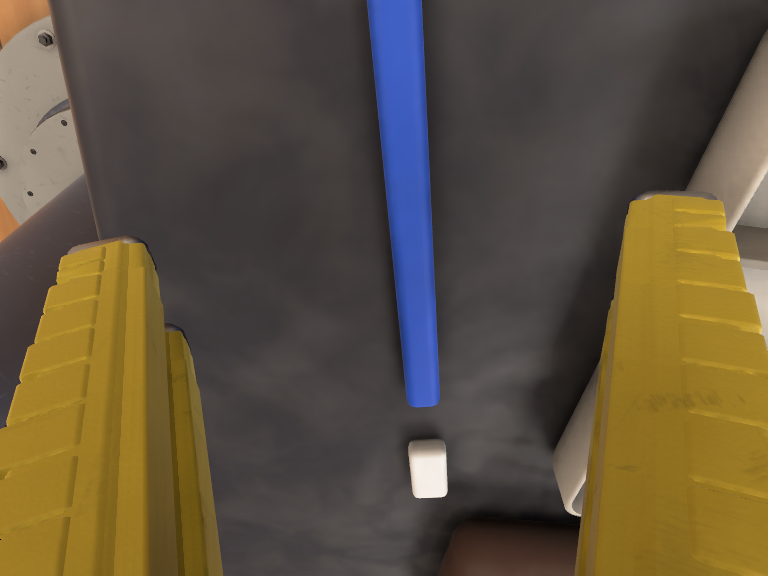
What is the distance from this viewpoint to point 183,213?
0.17 m

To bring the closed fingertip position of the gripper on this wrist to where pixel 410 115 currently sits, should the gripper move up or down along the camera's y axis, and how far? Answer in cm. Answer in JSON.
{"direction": "up", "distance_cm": 4.6}

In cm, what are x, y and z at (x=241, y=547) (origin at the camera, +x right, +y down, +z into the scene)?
(-8.2, 14.9, 29.8)

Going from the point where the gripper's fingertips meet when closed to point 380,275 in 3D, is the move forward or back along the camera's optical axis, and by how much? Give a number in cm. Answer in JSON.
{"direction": "forward", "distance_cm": 4.1}

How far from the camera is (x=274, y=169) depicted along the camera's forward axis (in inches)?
6.50

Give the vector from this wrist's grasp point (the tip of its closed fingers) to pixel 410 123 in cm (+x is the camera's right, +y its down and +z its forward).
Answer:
(0.7, -4.5, 0.0)

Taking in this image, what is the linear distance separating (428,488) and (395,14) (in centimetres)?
20.1

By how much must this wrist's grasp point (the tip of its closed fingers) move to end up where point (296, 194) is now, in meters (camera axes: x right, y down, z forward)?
(-0.030, -0.029, 0.023)

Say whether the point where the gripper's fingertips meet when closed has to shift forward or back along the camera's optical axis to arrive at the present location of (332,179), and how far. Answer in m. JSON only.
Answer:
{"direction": "forward", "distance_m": 0.020}

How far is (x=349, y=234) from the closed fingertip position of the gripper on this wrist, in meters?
0.04

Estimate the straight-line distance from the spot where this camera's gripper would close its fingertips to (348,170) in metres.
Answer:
0.04

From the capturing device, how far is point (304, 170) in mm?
165

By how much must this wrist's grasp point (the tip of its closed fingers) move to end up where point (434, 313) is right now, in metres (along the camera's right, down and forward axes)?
(0.017, 0.011, 0.042)

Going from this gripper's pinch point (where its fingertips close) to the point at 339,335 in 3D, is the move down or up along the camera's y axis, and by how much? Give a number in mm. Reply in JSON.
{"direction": "down", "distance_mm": 21}

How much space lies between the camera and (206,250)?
0.18 metres

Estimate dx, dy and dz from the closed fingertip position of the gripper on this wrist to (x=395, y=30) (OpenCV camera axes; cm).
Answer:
(0.2, -6.4, -1.3)

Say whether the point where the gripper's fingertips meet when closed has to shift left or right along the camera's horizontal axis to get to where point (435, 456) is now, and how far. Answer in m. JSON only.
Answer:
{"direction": "right", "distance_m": 0.022}

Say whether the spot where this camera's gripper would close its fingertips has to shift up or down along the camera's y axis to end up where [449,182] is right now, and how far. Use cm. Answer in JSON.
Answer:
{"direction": "up", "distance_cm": 3.2}
